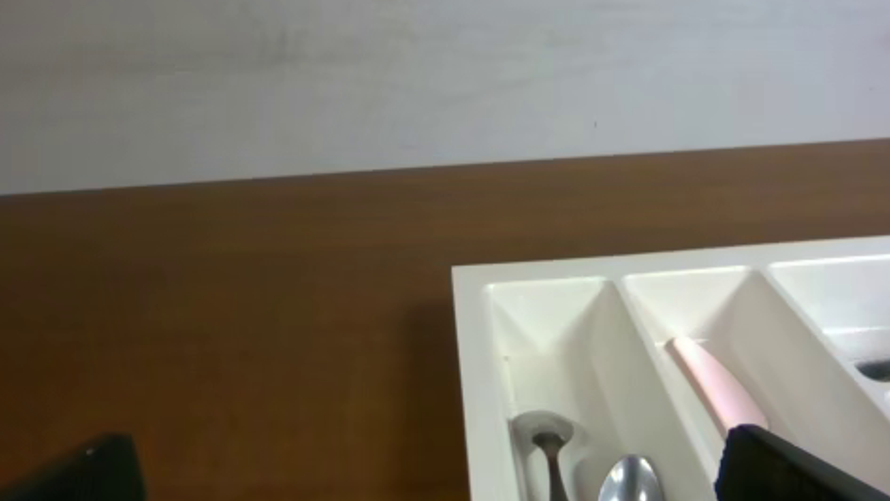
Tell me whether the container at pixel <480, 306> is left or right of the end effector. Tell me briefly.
Right, as far as I can tell.
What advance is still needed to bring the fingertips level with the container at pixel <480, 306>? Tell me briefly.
I'd say 21.5 cm.
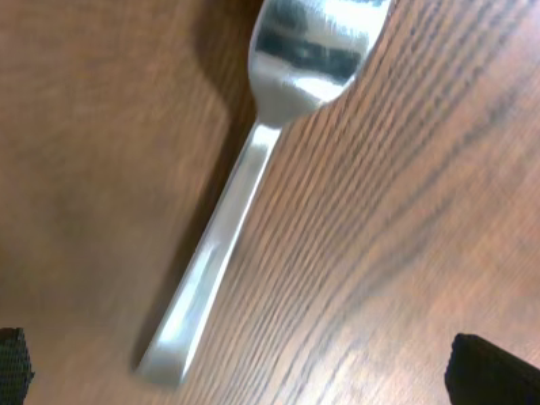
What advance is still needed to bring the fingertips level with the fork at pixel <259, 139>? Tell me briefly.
I'd say 5.0 cm.
